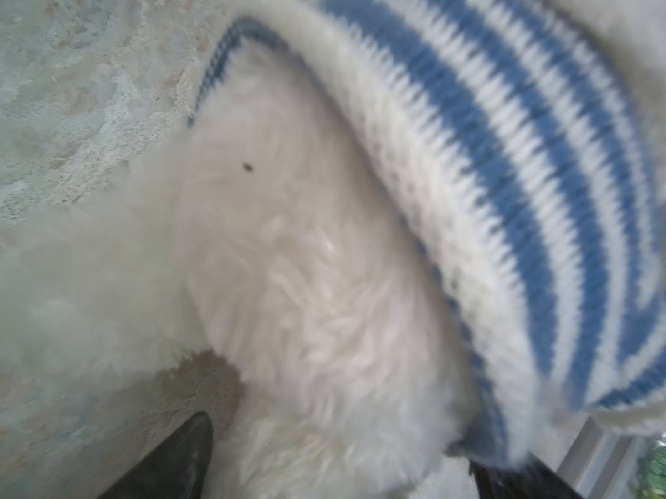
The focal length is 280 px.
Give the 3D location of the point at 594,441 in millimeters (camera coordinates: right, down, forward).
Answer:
(180, 123, 181)

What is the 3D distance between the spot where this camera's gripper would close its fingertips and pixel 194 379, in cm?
9.0

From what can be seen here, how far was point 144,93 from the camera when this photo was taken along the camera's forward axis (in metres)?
0.203

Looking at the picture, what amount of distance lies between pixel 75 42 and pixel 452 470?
0.360 metres

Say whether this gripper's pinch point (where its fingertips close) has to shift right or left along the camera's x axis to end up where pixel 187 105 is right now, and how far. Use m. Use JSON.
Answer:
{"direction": "left", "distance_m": 0.105}

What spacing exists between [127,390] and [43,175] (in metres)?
0.127

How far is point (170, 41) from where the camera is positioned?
0.743 feet

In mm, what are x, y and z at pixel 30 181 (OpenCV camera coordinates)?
(-171, -36, 164)

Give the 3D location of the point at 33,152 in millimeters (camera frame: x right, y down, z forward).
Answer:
(-175, -53, 170)

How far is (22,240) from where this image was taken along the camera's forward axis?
150mm

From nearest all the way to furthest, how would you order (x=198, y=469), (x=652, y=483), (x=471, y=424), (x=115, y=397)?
(x=471, y=424) → (x=198, y=469) → (x=115, y=397) → (x=652, y=483)

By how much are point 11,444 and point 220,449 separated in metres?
0.118

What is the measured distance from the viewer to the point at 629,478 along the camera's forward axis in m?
0.173

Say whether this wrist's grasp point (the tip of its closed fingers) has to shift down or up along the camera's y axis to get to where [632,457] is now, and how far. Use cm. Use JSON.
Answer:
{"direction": "down", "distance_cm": 7.7}

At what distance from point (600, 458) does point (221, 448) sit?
0.245 m

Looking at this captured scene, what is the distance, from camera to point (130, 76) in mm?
206

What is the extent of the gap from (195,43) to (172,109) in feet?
0.221

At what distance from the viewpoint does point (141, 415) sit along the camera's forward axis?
0.436 feet

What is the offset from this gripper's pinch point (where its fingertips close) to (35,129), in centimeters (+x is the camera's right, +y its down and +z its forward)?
(-18.0, -12.4, 8.5)

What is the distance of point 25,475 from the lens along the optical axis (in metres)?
0.116

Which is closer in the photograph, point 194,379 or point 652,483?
point 194,379

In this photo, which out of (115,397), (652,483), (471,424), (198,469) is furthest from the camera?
(652,483)

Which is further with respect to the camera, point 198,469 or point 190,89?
point 190,89

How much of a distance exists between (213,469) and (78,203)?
16.4cm

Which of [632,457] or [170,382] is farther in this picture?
[632,457]

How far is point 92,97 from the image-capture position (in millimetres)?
193

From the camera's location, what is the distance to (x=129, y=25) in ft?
0.731
